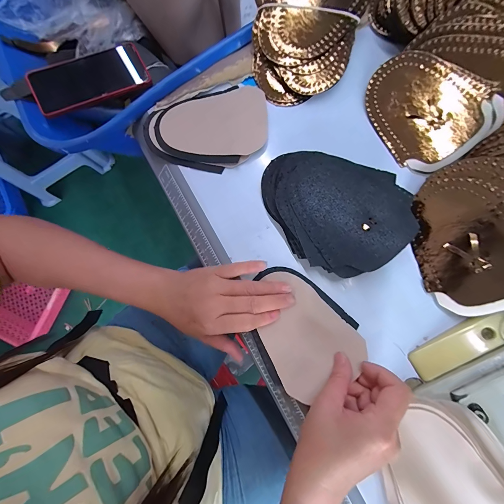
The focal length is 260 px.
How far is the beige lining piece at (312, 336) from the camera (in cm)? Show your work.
Endpoints: (259, 274), (317, 396)
Actual size ≈ 14.0 cm
Size in the image = sqrt((317 - 259)^2 + (396 - 274)^2) = 135 px
Depth = focal length * actual size / size in the image = 260 * 14.0 / 135 = 27.0 cm
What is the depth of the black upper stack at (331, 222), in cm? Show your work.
Endpoints: (262, 200), (413, 200)
Actual size ≈ 15.8 cm
Size in the image = 413 - 262 = 151 px
Depth = focal length * actual size / size in the image = 260 * 15.8 / 151 = 27.2 cm
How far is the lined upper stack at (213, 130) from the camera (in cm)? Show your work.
Endpoints: (147, 145), (267, 109)
Actual size ≈ 15.4 cm
Size in the image = sqrt((267 - 147)^2 + (145 - 109)^2) = 125 px
Depth = focal length * actual size / size in the image = 260 * 15.4 / 125 = 32.0 cm
